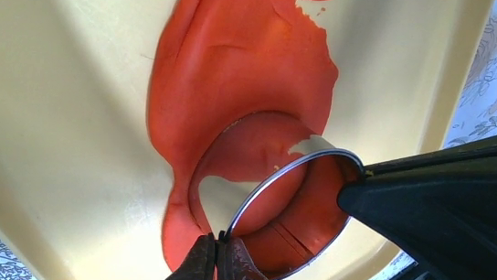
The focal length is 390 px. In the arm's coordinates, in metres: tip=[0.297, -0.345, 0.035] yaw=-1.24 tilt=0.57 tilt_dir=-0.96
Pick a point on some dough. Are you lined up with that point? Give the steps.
Dough: at (239, 63)
Where the gripper would land: (198, 216)
Error right in the picture: about 0.025 m
Error up in the picture: about 0.056 m
Picture right, in the arm's axes = (cos(yaw), sin(yaw)) = (cos(-1.24), sin(-1.24)) = (0.325, -0.946)
Picture up, in the arm's axes = (-sin(yaw), cos(yaw)) = (0.946, 0.325)
Move = error right * picture right + error up * picture up = 0.025 * (0.325, -0.946) + 0.056 * (0.946, 0.325) = (0.061, -0.005) m
New position = tip + move = (0.297, -0.345) + (0.061, -0.005) = (0.358, -0.350) m
Length of the move = sqrt(0.061^2 + (-0.005)^2) = 0.061 m
Lined up (within 0.02 m)? 0.061 >= 0.02, so no
